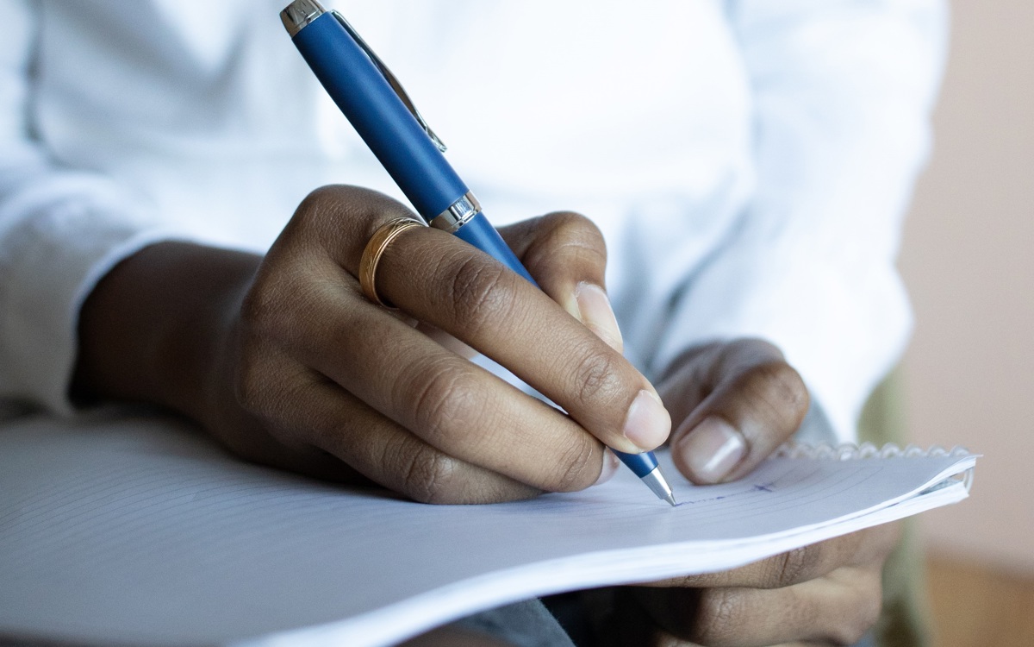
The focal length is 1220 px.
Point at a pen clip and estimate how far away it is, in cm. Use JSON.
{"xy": [389, 78], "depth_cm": 27.5}
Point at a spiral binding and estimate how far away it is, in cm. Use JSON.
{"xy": [862, 450], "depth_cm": 29.4}
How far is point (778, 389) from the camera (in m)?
0.309
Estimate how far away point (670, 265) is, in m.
0.434
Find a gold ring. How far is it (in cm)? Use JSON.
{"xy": [379, 252], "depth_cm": 26.0}
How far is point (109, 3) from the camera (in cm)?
37.9
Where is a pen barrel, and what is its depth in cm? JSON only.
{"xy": [379, 116], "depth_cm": 26.1}
